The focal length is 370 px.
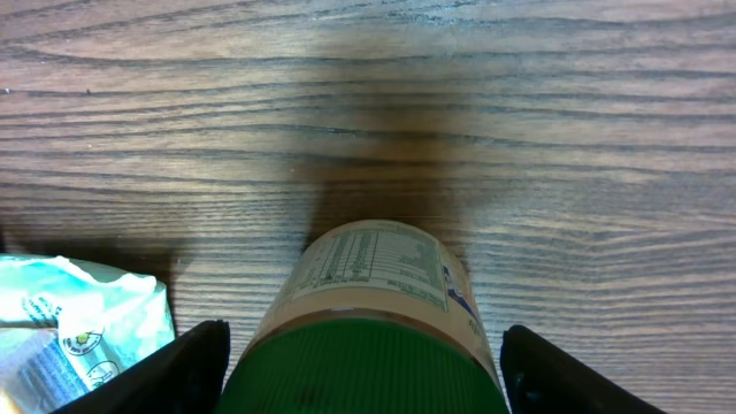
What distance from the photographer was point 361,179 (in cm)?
12.9

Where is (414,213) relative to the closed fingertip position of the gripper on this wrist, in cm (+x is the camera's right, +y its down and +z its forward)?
(1.8, -3.2, 3.6)

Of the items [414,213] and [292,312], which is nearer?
[292,312]

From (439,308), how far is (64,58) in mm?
148

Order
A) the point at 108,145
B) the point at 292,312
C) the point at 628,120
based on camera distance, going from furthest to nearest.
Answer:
the point at 108,145 → the point at 628,120 → the point at 292,312

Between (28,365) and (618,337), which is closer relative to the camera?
(28,365)

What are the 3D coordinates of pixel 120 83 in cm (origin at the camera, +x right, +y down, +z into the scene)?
(-8.5, -4.2, 12.8)

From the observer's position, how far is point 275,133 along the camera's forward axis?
128 millimetres

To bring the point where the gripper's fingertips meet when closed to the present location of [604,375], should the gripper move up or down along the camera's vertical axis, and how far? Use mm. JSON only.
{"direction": "down", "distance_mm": 31}

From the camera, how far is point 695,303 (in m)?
0.130

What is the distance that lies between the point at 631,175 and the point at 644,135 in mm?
13

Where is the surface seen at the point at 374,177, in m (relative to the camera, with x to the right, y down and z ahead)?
(0.003, -0.010, 0.129)

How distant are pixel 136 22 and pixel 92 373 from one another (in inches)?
4.72

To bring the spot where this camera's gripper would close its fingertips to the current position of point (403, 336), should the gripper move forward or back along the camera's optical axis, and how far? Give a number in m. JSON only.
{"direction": "back", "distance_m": 0.026}

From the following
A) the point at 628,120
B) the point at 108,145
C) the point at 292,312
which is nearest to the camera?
the point at 292,312

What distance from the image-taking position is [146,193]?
140 millimetres

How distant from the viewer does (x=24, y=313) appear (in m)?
0.121

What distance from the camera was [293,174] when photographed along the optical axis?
0.431 ft

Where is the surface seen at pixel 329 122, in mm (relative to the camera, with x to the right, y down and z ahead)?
(-12, -28, 124)

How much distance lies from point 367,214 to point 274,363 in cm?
7.3

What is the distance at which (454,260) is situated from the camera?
127 millimetres

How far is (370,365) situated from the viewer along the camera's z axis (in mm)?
63

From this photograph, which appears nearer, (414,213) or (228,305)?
(414,213)

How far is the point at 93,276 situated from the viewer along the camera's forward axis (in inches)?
4.73

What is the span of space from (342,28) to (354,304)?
85 mm

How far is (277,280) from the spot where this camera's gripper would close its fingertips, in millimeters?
61
